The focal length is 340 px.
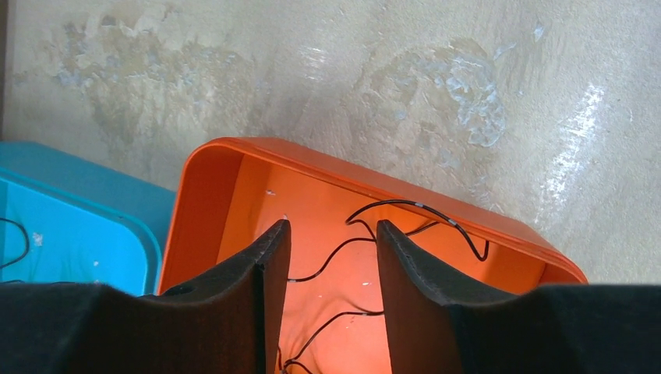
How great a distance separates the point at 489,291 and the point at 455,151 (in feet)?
0.40

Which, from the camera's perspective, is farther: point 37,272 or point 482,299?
point 37,272

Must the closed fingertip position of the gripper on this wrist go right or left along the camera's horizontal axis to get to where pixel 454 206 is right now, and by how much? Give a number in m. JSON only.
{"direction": "right", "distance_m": 0.058}

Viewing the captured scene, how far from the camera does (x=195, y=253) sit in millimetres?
194

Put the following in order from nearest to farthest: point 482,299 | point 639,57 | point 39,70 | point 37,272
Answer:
point 482,299 → point 639,57 → point 39,70 → point 37,272

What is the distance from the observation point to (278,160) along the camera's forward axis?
0.484 feet

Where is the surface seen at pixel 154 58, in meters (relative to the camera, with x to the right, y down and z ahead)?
(-0.118, -0.087, 0.217)

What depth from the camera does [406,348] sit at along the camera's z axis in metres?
0.08

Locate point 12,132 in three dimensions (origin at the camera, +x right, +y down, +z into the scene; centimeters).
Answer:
(-24.8, -4.6, 25.6)

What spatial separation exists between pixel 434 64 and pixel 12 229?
0.34 meters

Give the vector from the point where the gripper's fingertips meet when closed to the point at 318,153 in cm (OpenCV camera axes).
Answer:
(-0.9, -3.7, 3.9)

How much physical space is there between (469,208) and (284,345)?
14.9 cm

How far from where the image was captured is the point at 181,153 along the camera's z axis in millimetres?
223

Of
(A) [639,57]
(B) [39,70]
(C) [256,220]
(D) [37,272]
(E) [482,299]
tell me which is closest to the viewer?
(E) [482,299]

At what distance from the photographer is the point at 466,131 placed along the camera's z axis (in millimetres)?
179

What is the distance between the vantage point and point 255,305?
0.08 metres

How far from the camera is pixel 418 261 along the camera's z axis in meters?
0.10

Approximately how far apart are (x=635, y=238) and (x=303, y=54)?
199 millimetres

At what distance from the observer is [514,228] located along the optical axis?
0.500 ft

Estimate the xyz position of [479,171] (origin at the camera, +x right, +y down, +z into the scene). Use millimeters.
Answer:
(76, -12, 180)

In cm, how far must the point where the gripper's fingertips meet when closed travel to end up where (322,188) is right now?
5.4

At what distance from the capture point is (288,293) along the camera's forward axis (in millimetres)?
217

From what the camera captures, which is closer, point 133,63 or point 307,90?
point 307,90

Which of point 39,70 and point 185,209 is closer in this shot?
point 185,209

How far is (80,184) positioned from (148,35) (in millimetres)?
103

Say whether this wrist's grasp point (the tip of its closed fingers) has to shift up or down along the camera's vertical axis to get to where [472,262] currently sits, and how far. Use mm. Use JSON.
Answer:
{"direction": "down", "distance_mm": 24}
